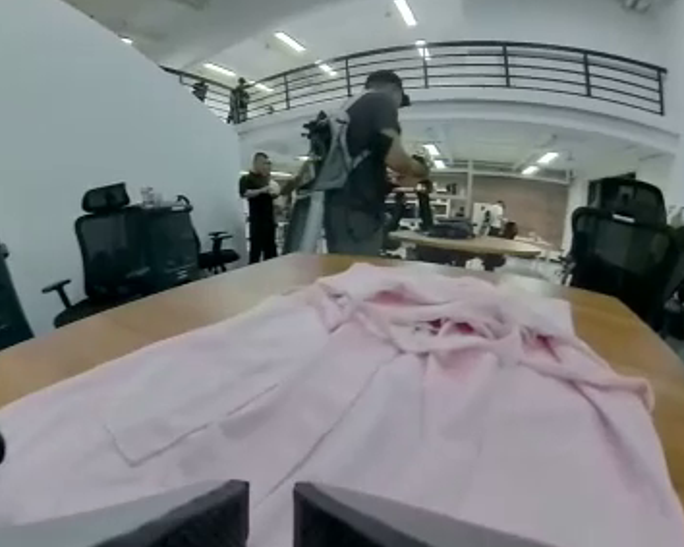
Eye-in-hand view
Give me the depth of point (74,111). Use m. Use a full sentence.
From the viewpoint of this photo, point (74,111) is 1.83 metres away.
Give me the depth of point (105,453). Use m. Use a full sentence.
From the viewpoint of this photo, point (105,453) is 0.14 metres away.
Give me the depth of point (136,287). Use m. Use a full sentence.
From the viewpoint of this photo, point (136,287) is 1.49 metres away.
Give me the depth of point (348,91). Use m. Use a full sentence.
From the viewpoint of this photo, point (348,91) is 5.25 metres away.
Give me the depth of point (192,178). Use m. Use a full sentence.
From the viewpoint of this photo, point (192,178) is 3.29 metres away.
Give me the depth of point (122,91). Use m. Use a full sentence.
From the viewpoint of this photo, point (122,91) is 2.29 metres away.
